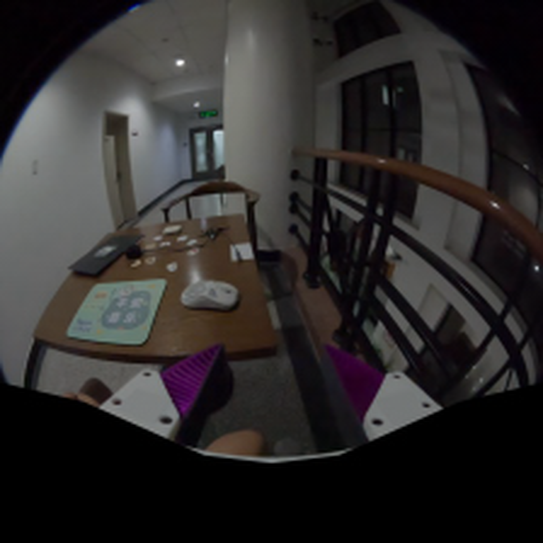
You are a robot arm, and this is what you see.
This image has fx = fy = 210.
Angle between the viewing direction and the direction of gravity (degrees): 57
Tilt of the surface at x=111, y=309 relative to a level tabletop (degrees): 1
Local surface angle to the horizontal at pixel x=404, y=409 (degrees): 27
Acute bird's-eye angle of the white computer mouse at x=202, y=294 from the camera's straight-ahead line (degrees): 86
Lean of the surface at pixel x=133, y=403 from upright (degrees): 62
